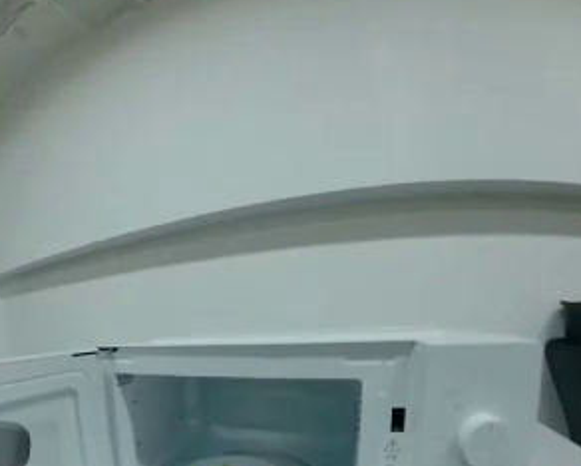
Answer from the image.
true distance pixel (211, 200) to pixel (152, 371) - 1.07 m
camera-to-pixel (32, 317) distance - 1.49 m
less depth (pixel (30, 305) vs pixel (152, 371)) - pixel (152, 371)
